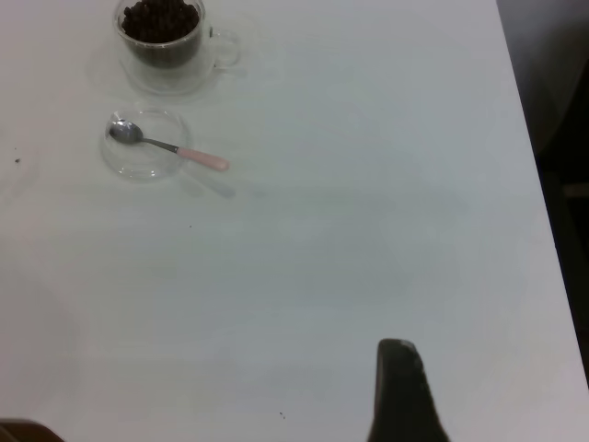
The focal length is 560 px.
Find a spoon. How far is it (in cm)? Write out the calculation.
Location: (123, 131)
Endpoints: (110, 127), (228, 166)
Apparent span = √((228 - 110)² + (166 - 127)²) = 124 px
Actual span ≈ 12.5 cm
Depth = focal length · actual span / apparent span = 560 · 12.5 / 124 = 56.5 cm
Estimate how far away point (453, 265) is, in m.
0.51
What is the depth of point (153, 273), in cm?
49.3
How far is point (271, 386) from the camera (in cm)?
45.1
